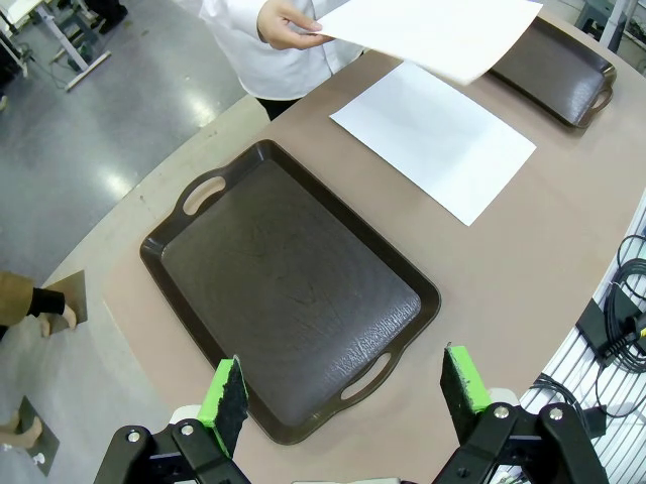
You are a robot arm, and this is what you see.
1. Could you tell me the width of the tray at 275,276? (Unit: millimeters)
Approximately 292 mm.
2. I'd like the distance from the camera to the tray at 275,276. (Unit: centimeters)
Roughly 52.1 cm.
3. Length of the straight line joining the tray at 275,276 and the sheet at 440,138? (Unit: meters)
Estimated: 0.351 m.
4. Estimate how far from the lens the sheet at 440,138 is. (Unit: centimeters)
Close to 57.1 cm.
